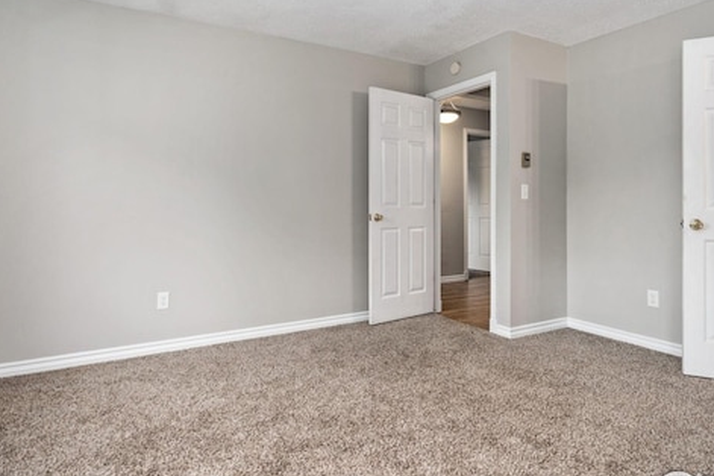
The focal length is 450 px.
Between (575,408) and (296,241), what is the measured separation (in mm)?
2292

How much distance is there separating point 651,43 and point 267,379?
3579mm

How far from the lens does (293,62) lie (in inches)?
142

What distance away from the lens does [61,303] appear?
2.89 m

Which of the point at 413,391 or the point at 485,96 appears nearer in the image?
the point at 413,391

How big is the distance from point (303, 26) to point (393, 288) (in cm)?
231

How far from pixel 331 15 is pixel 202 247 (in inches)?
76.9

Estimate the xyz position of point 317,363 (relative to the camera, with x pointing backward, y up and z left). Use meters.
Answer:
(-3.02, -0.82, 0.26)

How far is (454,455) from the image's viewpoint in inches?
74.8

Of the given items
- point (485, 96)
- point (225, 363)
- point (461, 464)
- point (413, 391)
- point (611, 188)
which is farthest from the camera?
point (485, 96)

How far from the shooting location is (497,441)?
6.59 feet

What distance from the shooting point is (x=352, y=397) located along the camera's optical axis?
2.47m

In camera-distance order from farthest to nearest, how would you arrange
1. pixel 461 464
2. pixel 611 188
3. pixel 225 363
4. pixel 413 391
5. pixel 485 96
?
pixel 485 96
pixel 611 188
pixel 225 363
pixel 413 391
pixel 461 464

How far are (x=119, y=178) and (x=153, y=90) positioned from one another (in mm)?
667

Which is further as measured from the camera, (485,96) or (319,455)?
(485,96)

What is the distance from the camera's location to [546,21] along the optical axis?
3.25 metres

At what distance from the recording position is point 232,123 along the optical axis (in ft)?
11.1

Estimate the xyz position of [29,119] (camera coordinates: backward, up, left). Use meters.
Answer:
(-2.73, 0.75, 2.05)

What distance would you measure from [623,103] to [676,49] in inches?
19.0

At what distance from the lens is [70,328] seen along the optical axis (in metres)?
2.92

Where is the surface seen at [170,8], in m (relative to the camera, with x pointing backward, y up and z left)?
(-2.98, 1.60, 1.29)

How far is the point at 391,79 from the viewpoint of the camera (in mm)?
4146

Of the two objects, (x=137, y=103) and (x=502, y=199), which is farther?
(x=502, y=199)
